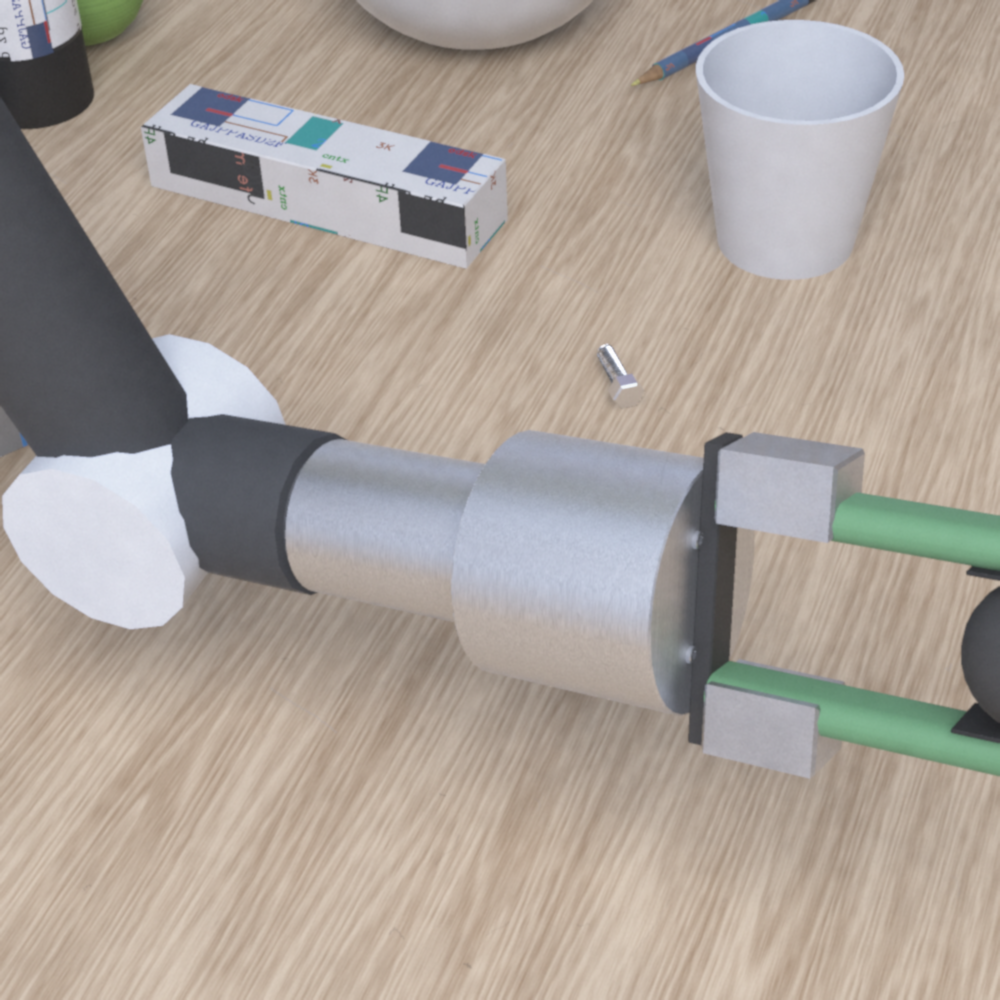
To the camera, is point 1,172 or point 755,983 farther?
point 755,983

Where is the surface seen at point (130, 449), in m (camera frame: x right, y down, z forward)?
(-0.116, -0.016, 0.599)

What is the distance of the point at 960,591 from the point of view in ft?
2.373

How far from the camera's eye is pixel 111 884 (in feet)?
2.084

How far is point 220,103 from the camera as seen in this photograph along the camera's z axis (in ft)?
3.077

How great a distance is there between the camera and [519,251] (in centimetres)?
89.8

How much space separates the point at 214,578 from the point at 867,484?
26.3cm

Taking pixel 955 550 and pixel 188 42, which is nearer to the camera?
pixel 955 550

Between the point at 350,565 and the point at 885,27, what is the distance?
60.2 cm

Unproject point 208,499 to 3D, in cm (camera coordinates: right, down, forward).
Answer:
(-9.1, 0.0, 59.5)

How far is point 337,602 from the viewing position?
73.0 cm

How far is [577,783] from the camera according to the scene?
66.1cm

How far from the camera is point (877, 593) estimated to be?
72.4 cm

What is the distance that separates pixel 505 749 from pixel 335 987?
0.362 ft

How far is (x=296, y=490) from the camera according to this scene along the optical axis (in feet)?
1.912

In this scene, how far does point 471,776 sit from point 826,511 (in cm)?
20.7

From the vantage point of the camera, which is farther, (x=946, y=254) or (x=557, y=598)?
(x=946, y=254)
